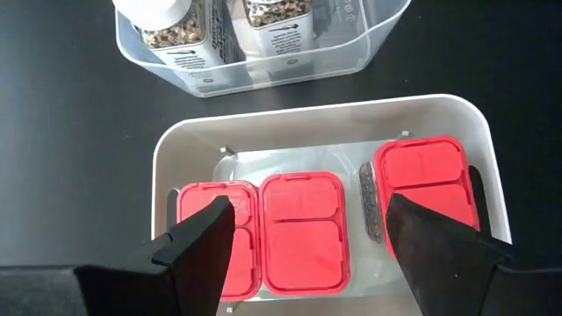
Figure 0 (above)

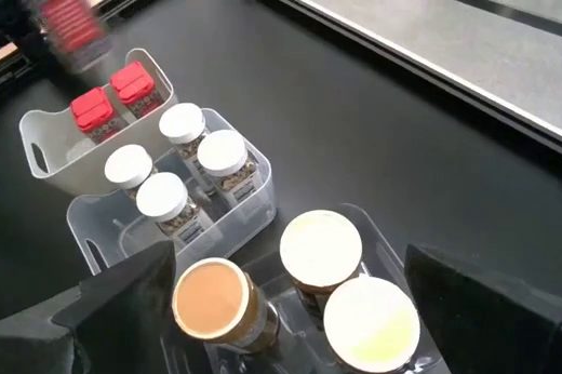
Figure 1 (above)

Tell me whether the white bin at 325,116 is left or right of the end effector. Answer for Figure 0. right
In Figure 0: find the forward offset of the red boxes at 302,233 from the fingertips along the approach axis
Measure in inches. roughly 1.3 inches
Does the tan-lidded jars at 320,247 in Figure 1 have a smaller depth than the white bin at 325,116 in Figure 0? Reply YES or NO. NO
